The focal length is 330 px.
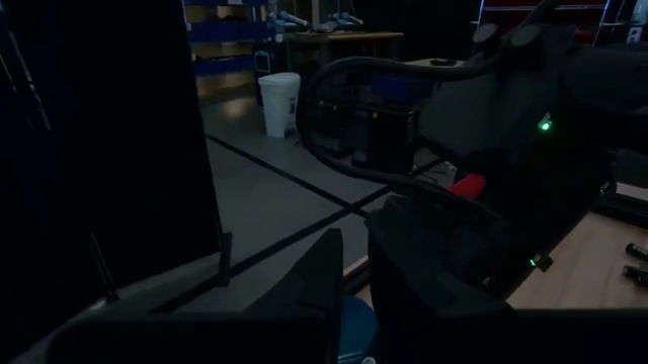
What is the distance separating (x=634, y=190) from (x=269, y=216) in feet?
6.042

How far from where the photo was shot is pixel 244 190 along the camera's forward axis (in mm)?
2515

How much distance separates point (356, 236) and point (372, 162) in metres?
0.909

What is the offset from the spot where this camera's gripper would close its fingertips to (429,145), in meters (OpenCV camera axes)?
(0.046, -0.041, 0.067)

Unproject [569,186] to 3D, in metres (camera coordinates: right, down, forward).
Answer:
(0.137, 0.001, 0.183)

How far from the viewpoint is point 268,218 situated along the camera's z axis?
2.172 meters

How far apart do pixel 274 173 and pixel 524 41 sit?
2.664 m

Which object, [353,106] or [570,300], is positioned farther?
[353,106]

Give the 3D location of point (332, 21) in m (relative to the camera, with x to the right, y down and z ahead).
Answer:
(0.077, -2.029, 4.050)

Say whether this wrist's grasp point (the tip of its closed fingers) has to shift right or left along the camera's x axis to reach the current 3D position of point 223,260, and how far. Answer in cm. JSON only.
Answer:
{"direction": "left", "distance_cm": 56.8}

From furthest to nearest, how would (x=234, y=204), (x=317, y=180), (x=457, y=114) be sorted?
(x=317, y=180)
(x=234, y=204)
(x=457, y=114)

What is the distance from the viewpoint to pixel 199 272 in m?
1.734

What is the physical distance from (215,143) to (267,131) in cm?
56.7

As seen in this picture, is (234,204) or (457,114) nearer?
(457,114)

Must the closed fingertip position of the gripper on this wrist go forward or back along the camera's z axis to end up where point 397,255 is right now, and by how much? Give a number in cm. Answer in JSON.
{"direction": "back", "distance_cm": 2.7}

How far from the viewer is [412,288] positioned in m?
0.066

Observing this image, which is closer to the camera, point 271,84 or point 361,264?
point 361,264

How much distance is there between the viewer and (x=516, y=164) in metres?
0.164

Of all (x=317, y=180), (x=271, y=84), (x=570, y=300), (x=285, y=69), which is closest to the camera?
(x=570, y=300)

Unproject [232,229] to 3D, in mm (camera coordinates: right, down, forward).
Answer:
(-594, 278, 2070)

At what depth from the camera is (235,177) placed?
8.900 feet

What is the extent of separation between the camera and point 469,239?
187 millimetres

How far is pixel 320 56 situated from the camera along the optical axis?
3482 millimetres

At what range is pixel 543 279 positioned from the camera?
441 mm

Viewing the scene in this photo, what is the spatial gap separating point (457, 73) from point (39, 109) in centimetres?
147.7

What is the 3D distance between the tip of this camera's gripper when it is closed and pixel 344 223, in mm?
2012
